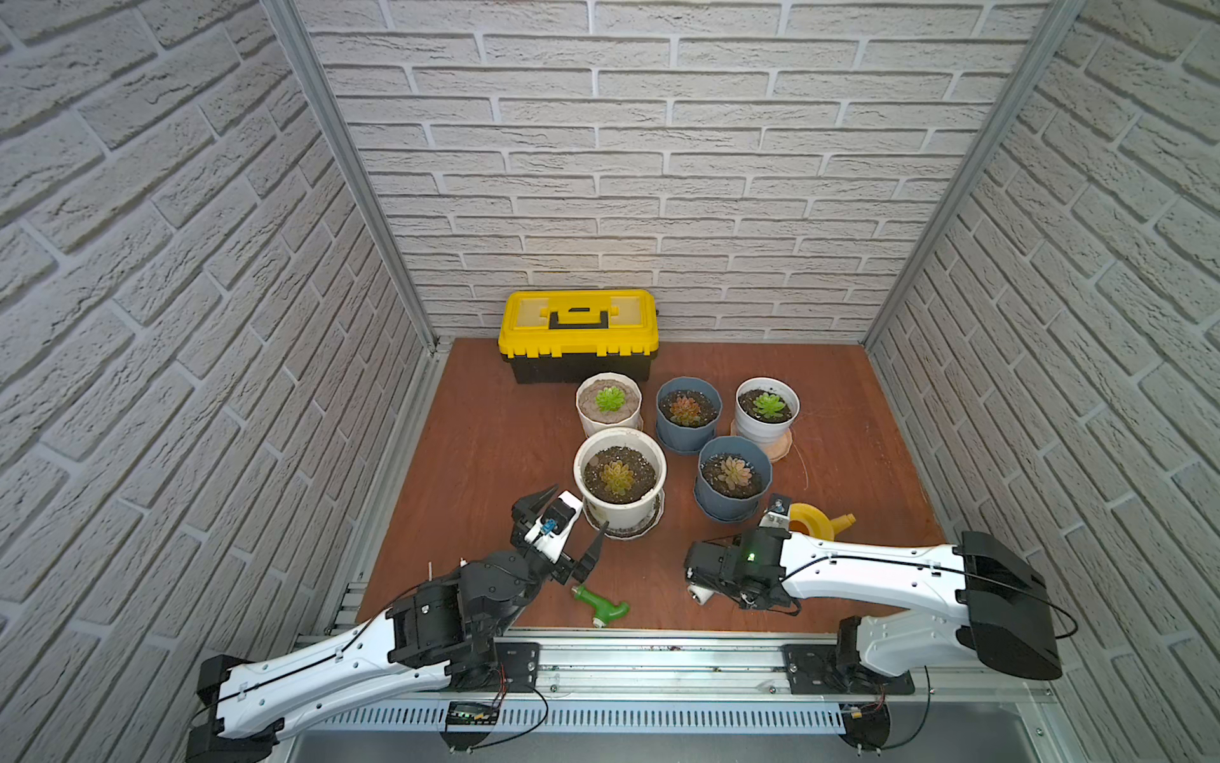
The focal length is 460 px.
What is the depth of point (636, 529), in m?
0.90
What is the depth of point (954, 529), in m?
0.95
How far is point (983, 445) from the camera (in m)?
0.87
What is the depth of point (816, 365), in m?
1.19
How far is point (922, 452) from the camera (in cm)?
105.5
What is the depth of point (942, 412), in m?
0.98
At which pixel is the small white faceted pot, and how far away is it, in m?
(603, 400), 0.949 m
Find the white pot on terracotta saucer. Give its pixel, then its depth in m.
(766, 407), 0.971 m
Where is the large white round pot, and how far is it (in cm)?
(620, 472), 85.5 cm
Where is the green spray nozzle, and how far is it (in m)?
(605, 612), 0.797 m
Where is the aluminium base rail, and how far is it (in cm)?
(682, 683), 74.7 cm
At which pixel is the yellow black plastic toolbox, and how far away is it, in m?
(563, 342), 1.018 m
